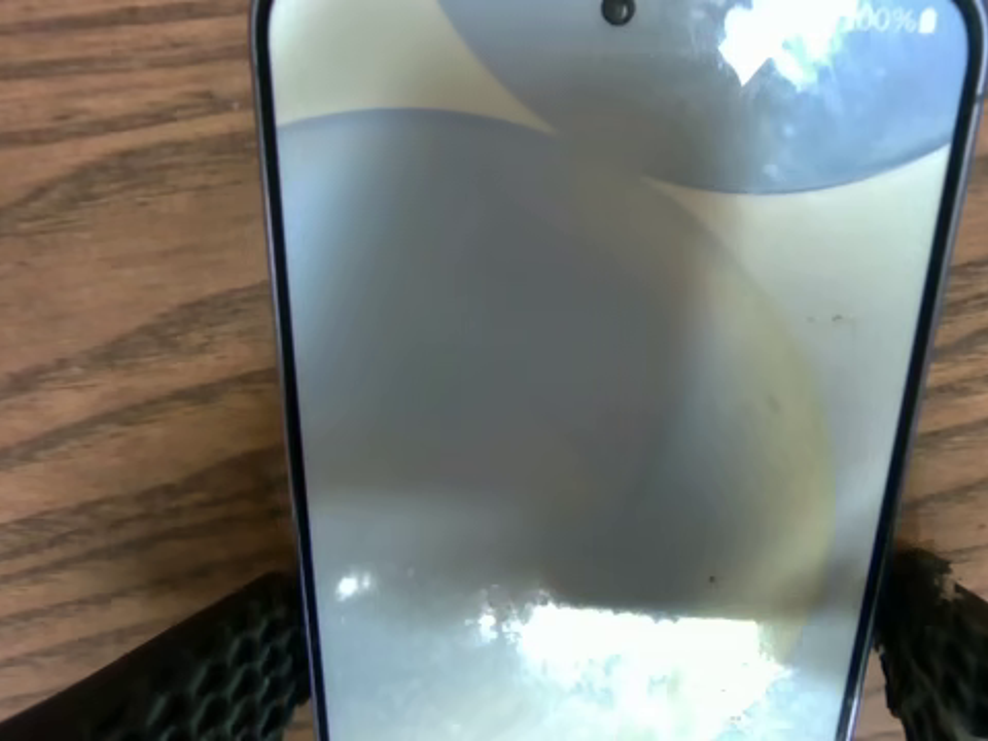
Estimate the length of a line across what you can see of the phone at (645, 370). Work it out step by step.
Actual span ≈ 7.5 cm
Edges: (283, 370), (923, 370)
Apparent span = 923 − 283 = 640 px
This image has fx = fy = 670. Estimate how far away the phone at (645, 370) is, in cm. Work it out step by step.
Distance = focal length × actual span / apparent span = 670 × 7.5 / 640 = 7.9 cm
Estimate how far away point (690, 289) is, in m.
0.07
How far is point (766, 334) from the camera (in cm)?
7.6
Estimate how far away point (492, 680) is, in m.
0.09
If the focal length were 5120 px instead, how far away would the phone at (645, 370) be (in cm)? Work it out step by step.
Distance = focal length × actual span / apparent span = 5120 × 7.5 / 640 = 60.0 cm
